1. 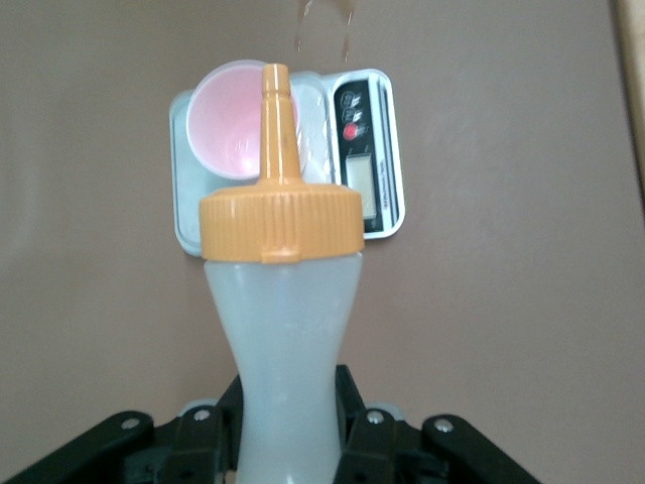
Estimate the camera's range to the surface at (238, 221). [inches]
4.2 inches
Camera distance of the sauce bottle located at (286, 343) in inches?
4.3 inches
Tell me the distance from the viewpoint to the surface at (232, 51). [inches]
15.3 inches
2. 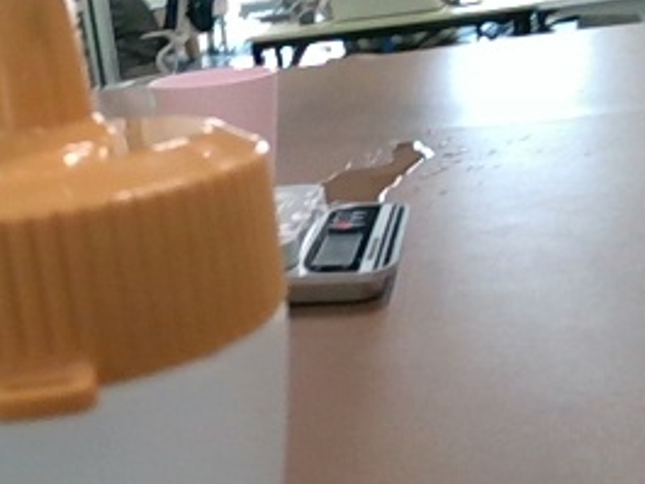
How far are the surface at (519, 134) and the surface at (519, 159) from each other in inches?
4.1 inches
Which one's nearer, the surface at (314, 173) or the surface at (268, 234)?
The surface at (268, 234)
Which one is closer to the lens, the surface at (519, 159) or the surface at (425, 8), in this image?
The surface at (519, 159)
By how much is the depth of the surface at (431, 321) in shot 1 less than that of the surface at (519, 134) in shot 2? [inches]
21.9 inches
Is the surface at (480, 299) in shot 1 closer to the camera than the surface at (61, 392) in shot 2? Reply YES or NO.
NO
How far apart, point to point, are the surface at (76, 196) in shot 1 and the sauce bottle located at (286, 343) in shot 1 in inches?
15.2 inches
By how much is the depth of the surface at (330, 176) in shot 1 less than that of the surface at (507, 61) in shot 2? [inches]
42.5 inches
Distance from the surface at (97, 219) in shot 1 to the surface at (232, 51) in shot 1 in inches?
8.6 inches
